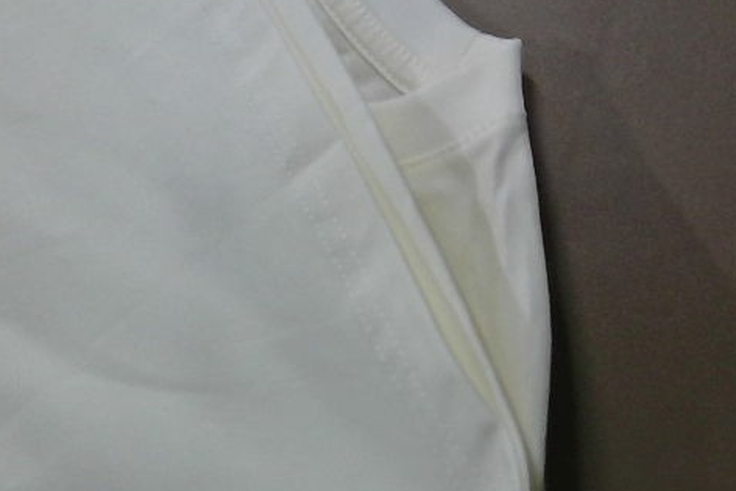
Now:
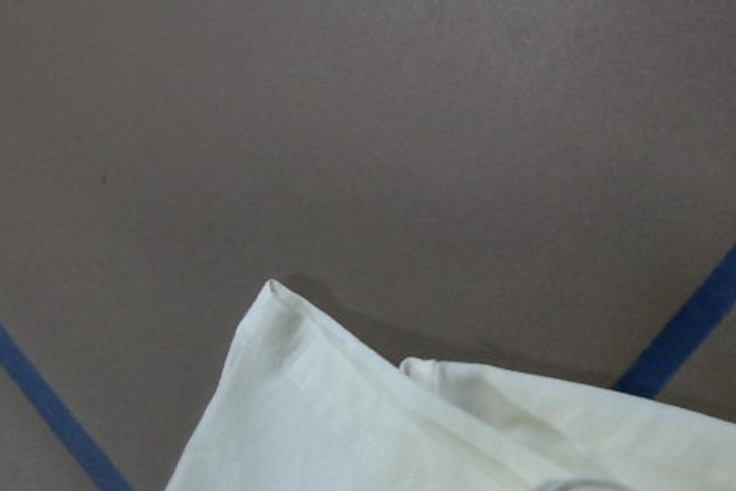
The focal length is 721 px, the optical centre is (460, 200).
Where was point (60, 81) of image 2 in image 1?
out of view
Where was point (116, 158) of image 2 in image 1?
out of view
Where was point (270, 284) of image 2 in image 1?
out of view
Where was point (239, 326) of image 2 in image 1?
out of view
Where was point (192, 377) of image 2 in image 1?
out of view
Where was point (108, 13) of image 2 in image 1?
out of view
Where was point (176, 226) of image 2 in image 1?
out of view
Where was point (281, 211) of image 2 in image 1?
out of view
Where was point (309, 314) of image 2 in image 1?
out of view
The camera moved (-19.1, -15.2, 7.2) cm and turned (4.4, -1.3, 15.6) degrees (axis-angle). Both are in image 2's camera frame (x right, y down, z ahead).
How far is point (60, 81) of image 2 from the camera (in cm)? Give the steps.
In image 1: out of view, so can't triangulate
Depth by eye ≈ 27.8 cm
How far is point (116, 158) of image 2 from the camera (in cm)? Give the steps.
In image 1: out of view, so can't triangulate
Depth by eye ≈ 26.5 cm
